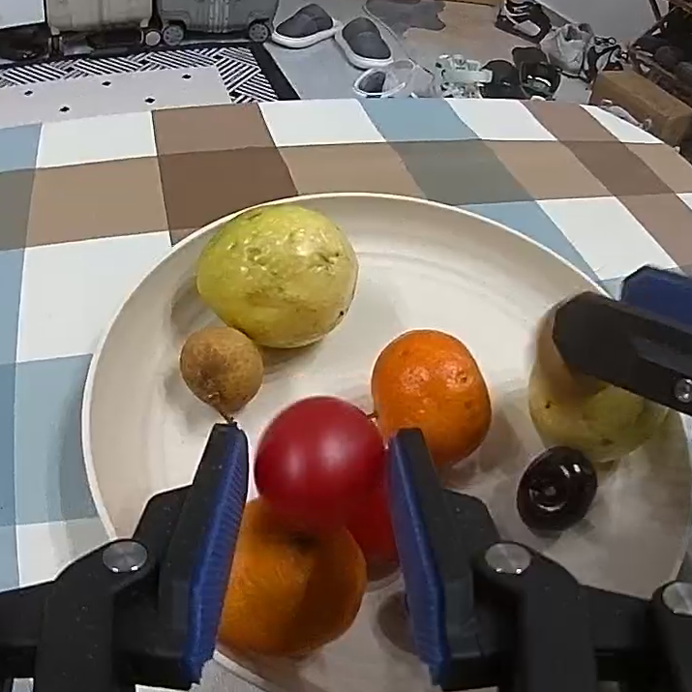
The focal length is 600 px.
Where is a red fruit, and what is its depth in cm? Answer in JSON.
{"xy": [321, 453], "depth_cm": 12.3}
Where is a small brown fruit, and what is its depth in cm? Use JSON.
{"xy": [219, 361], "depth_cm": 19.8}
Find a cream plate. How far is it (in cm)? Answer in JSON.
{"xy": [450, 270], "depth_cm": 27.4}
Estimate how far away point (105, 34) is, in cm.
163.4
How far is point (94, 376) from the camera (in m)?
0.182
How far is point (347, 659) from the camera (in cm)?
15.1
